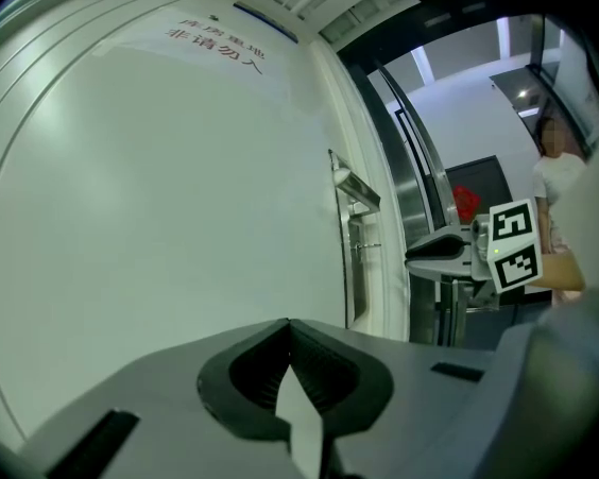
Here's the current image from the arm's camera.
pixel x=238, y=285 / the thin stub at x=368, y=243 distance (centimetres): 27
3D dist pixel x=294, y=124 to pixel x=186, y=166 (centimetres): 20
estimated depth of the thin stub at x=368, y=243 (centimetres): 32
more remote of pixel x=152, y=165 and pixel x=186, y=166: pixel x=186, y=166
foreground pick, pixel x=163, y=269 vs pixel x=238, y=285: pixel x=163, y=269
estimated 3D distance, pixel x=152, y=165 to pixel x=176, y=231 (centimetres): 6
nearer item, pixel x=159, y=302 vs pixel x=294, y=124: pixel x=159, y=302
depth at pixel x=176, y=231 (centimetres): 11
